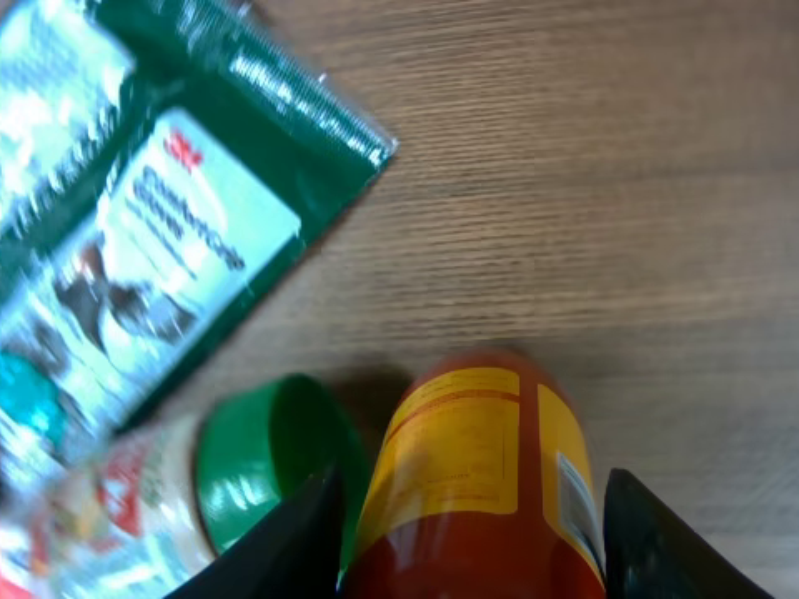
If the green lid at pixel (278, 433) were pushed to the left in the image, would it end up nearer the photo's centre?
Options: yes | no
no
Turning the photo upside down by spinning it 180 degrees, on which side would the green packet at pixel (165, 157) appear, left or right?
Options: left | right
right
